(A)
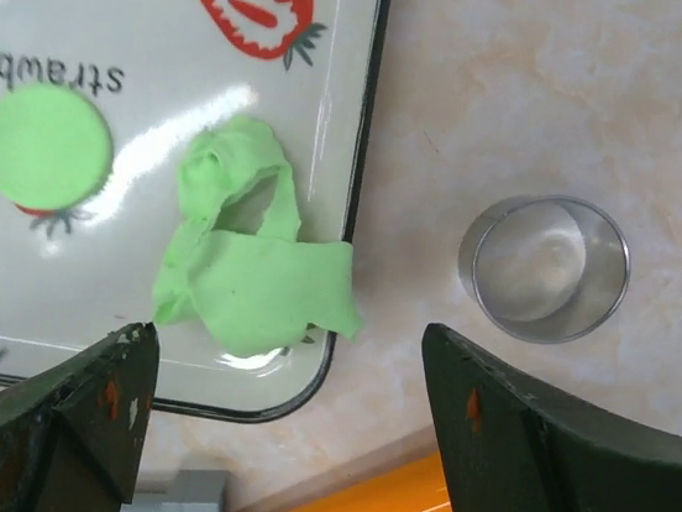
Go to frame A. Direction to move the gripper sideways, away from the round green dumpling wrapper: right.
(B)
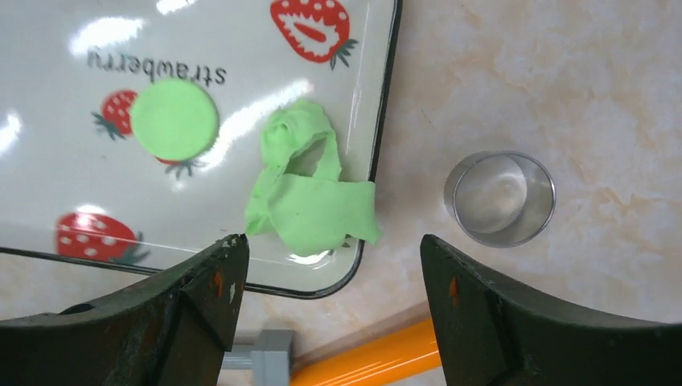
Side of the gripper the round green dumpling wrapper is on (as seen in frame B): left
